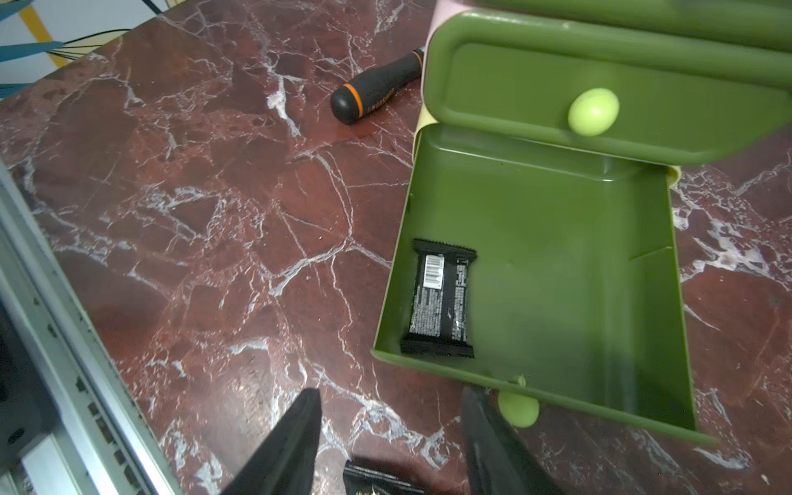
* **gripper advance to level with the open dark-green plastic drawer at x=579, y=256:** 15.3 centimeters
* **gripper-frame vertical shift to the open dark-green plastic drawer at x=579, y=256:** Down: 3.1 centimeters
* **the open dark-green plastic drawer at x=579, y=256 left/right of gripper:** Right
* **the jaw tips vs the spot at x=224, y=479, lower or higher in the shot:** Higher
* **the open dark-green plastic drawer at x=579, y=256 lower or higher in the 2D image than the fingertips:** Higher
